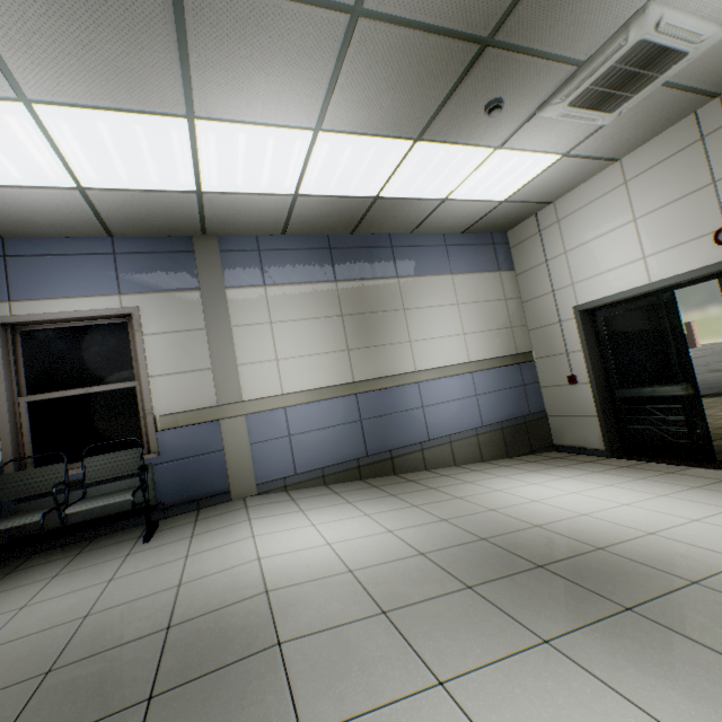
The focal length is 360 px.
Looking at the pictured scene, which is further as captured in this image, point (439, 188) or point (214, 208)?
point (439, 188)

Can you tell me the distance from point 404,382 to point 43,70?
4.52m

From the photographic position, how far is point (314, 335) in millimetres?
4945

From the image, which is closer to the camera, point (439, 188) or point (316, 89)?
point (316, 89)

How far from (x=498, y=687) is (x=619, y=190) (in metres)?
5.55

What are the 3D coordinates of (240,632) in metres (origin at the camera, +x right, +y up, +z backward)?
(-0.57, -1.29, -1.71)

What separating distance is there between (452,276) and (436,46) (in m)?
3.61

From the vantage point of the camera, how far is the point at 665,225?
14.0 ft

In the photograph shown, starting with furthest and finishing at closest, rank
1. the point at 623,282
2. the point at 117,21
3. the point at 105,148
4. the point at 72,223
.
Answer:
the point at 623,282
the point at 72,223
the point at 105,148
the point at 117,21

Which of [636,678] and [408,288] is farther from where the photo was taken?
[408,288]

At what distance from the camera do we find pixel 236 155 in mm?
3242

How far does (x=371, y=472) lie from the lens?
495cm

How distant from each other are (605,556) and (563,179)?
4.65 metres

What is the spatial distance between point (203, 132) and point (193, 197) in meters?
0.97

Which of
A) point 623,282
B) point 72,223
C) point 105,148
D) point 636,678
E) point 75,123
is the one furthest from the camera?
point 623,282

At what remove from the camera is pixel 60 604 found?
237 cm

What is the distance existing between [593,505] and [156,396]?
181 inches

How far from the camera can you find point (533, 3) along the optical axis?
92.6 inches

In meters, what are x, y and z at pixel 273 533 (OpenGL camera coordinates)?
(-0.73, -1.44, -3.01)

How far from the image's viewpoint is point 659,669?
1.30 metres

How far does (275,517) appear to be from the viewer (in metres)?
3.45

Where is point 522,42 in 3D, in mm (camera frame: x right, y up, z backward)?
(1175, 2314, -2621)

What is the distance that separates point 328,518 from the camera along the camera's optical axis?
3.31m
